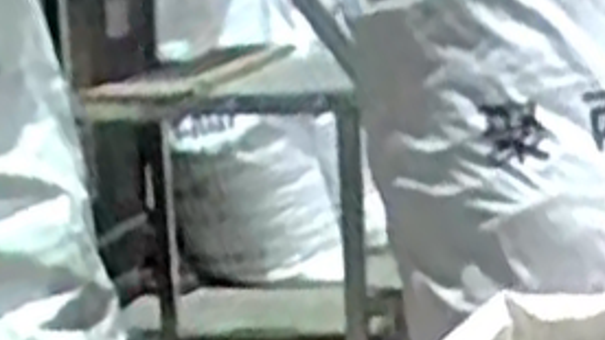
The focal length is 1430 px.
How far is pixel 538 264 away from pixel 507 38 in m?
0.246

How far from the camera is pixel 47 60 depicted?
1.790 meters

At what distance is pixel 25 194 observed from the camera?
178.3 cm

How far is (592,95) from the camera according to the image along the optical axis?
5.168 feet

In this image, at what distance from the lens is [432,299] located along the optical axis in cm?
155.8

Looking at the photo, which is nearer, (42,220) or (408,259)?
(408,259)

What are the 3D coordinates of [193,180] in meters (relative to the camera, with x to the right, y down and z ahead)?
(-0.225, 0.023, 2.990)

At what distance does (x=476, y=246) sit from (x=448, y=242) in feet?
0.103

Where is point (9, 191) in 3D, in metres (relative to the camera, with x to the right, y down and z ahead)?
(-0.355, 0.027, 1.761)

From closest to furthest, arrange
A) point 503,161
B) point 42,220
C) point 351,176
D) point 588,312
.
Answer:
point 588,312 < point 503,161 < point 42,220 < point 351,176

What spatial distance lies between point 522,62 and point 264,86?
60.3cm

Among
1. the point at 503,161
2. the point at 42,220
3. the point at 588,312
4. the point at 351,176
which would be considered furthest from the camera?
the point at 351,176

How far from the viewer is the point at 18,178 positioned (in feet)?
5.832

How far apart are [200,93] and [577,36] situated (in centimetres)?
47.6

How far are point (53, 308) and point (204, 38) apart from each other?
3.382 ft

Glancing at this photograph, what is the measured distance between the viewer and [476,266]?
1543 mm

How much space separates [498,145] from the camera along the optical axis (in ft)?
4.995

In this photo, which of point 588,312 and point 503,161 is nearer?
point 588,312

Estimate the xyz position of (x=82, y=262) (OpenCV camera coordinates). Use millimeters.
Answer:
(-276, 116, 1807)

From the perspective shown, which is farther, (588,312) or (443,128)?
(443,128)

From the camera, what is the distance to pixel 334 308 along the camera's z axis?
107.15 inches

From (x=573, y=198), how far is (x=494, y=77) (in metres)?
0.158

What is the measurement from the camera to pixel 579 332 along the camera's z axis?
0.822 metres
